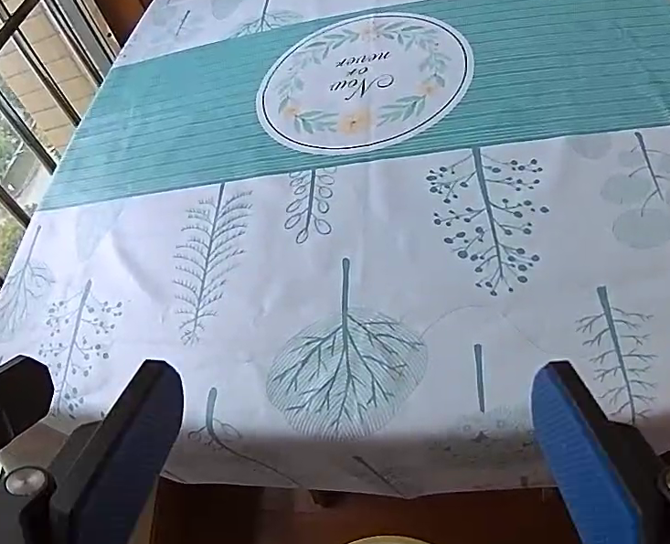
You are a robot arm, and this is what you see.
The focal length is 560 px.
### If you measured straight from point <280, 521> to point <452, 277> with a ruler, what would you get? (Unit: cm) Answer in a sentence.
It comes to 72.6 cm.

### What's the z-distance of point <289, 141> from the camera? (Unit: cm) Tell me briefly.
Approximately 47.8 cm.

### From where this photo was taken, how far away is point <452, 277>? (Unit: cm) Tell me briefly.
Looks like 36.2 cm.

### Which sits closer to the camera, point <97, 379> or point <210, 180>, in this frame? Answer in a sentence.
It's point <97, 379>.

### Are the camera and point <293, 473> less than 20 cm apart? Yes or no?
No

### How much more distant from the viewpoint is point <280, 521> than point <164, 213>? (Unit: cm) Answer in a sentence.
That's about 44.4 cm.

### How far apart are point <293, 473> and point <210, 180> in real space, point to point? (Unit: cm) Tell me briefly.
Around 25.5 cm, point to point.

